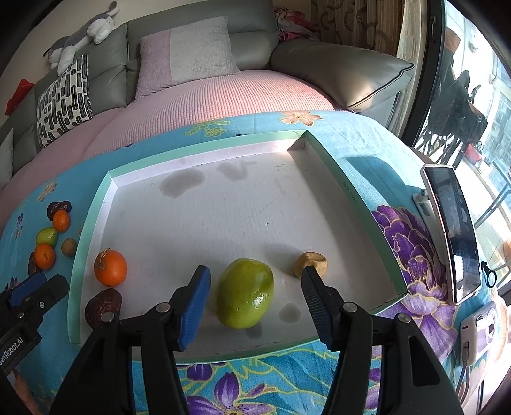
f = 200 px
* **the green fruit @ (246, 293) observed depth:** 11.3 cm
* **required jaw opening for the green fruit @ (246, 293):** 3.7 cm
